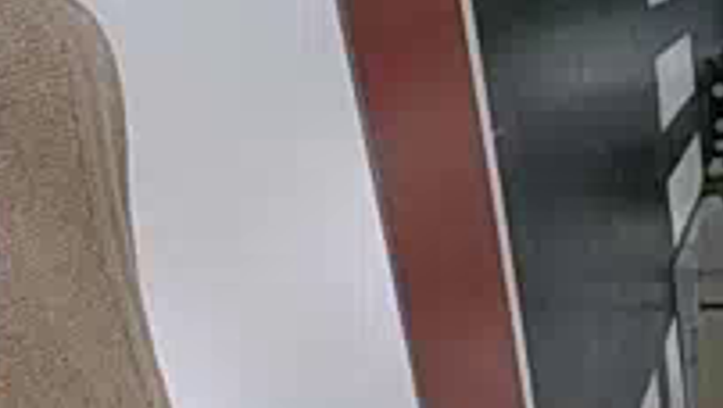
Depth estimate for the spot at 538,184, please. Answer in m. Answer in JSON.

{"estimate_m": 3.52}

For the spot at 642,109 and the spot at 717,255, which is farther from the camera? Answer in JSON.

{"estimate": "spot at 717,255"}

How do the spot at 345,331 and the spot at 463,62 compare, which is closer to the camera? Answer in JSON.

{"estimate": "spot at 345,331"}

